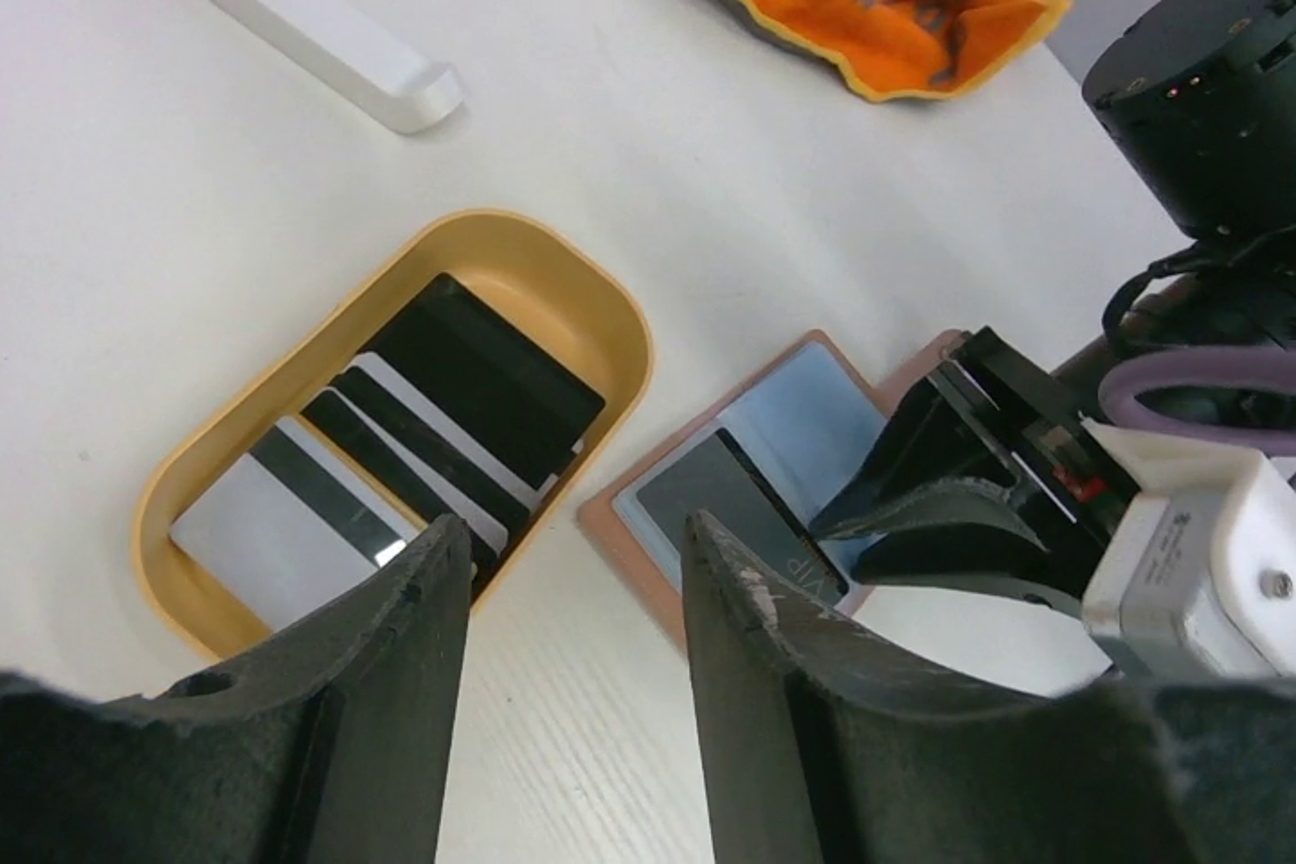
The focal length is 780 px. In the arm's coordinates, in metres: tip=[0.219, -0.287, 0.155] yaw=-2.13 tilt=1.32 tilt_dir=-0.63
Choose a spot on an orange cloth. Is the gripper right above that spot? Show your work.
Orange cloth: pixel (918, 49)
Spot straight below the gripper: (464, 649)
Gap right in the image ≈ 0.242 m
Gap up in the image ≈ 0.347 m
Image right, in the arm's axes = (cos(yaw), sin(yaw)) = (cos(-2.13), sin(-2.13)) = (-0.531, -0.848)
Image up, in the arm's axes = (-sin(yaw), cos(yaw)) = (0.848, -0.531)
Move = gap right * image right + gap up * image up = 0.242 * (-0.531, -0.848) + 0.347 * (0.848, -0.531) = (0.166, -0.389) m
New position = tip + move = (0.219, -0.287) + (0.166, -0.389) = (0.385, -0.676) m
Distance to move = sqrt(0.166^2 + (-0.389)^2) = 0.423 m
Lined up (within 0.02 m)? 0.423 >= 0.02, so no
